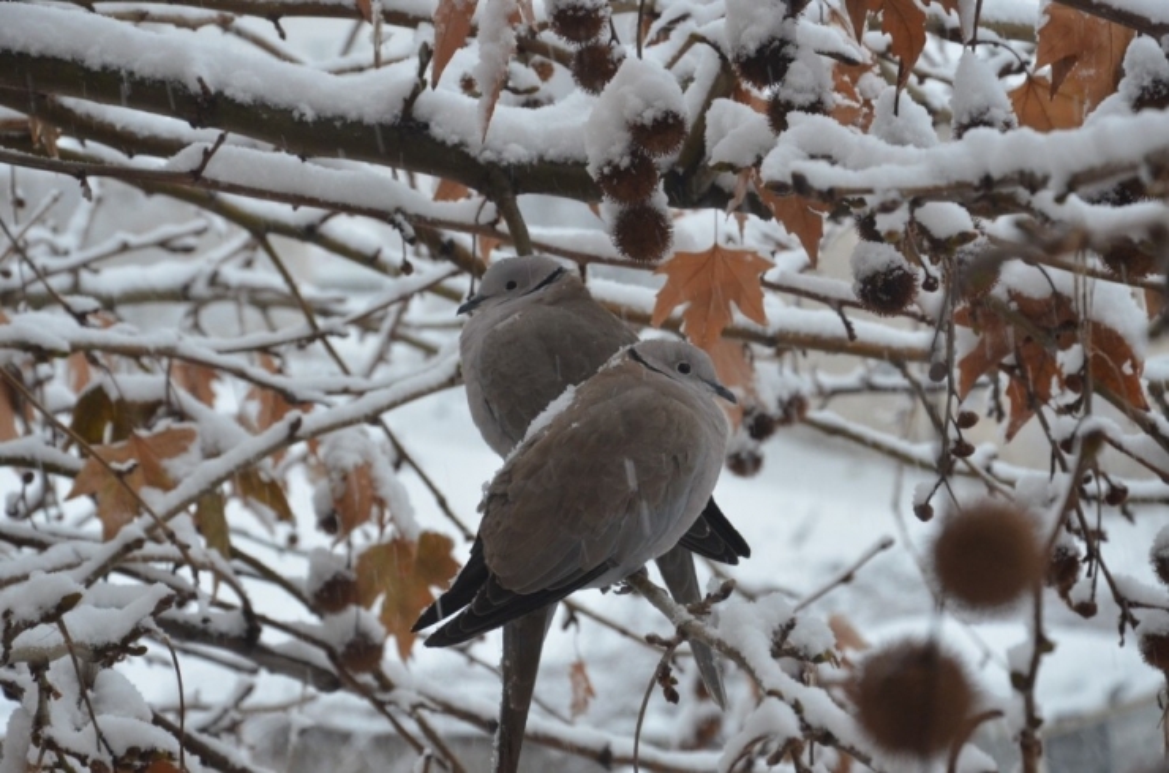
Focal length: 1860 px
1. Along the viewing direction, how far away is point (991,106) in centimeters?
71.5
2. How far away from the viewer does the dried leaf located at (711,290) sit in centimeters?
90.6
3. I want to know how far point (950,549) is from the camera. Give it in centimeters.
56.6
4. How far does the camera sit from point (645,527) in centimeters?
77.8
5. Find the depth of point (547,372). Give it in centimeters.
88.6
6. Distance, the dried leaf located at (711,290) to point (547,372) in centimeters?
9.1
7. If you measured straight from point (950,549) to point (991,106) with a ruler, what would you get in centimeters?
22.1
